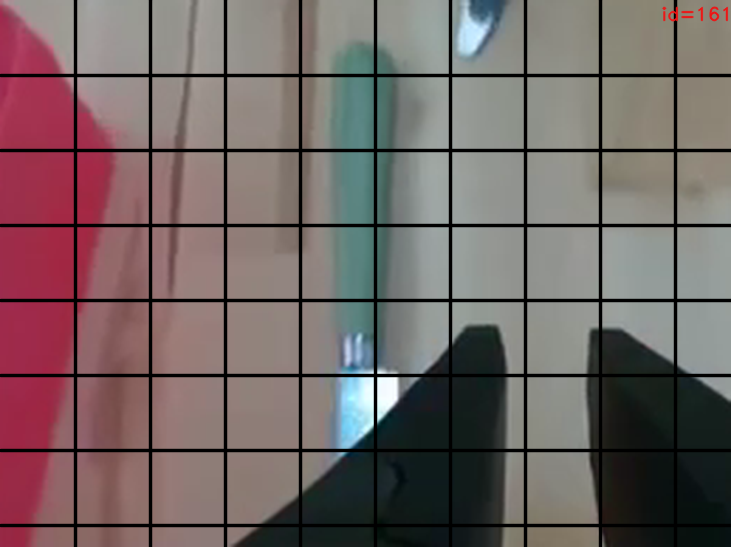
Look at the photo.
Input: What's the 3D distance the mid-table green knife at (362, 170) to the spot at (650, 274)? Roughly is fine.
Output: Approximately 94 mm.
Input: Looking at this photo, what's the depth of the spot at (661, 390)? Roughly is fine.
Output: Approximately 85 mm.
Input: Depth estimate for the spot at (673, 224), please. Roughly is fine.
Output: Approximately 263 mm.
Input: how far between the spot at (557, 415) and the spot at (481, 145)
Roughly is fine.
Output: Approximately 86 mm.
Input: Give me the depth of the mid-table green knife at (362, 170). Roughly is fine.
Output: Approximately 287 mm.
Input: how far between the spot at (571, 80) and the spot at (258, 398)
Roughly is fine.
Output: Approximately 138 mm.
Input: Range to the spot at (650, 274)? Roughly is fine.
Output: Approximately 261 mm.
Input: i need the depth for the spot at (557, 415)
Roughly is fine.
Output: Approximately 258 mm.
